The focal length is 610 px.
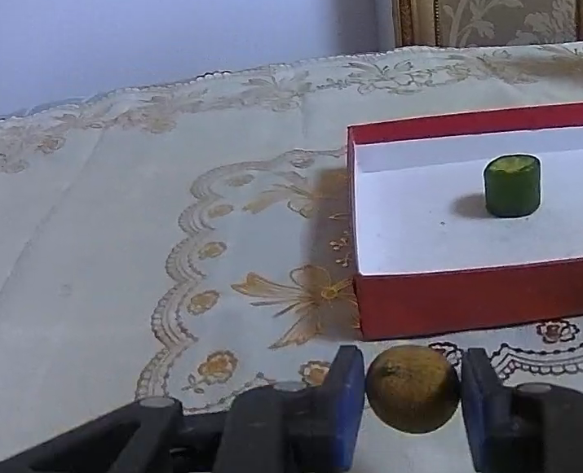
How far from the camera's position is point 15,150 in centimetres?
61.1

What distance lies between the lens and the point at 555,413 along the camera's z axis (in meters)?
0.088

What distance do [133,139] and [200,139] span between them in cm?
7.8

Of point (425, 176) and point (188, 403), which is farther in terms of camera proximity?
point (425, 176)

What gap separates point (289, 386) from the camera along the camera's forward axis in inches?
4.38

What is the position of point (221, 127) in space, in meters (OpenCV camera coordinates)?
(-0.067, -0.100, 0.558)

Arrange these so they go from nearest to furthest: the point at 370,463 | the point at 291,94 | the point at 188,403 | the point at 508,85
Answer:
the point at 370,463, the point at 188,403, the point at 508,85, the point at 291,94

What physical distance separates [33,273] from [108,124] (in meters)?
0.289

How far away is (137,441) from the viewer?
89 mm

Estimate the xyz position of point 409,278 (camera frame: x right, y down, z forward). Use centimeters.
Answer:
(4.8, 1.8, 24.7)

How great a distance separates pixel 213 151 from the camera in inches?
19.92

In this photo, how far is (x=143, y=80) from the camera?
100.5 centimetres

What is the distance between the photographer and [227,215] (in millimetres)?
399

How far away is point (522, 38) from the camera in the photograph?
98.1 cm

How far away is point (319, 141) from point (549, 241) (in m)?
0.234

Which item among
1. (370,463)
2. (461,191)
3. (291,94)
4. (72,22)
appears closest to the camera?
(370,463)

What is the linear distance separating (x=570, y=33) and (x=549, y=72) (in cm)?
50.1

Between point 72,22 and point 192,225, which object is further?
point 72,22

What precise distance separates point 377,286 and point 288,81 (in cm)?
46.9

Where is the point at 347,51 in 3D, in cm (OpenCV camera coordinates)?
(9.3, -32.8, 104.4)

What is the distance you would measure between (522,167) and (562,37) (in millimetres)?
827

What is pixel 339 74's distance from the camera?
2.174 ft

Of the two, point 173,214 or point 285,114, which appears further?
point 285,114
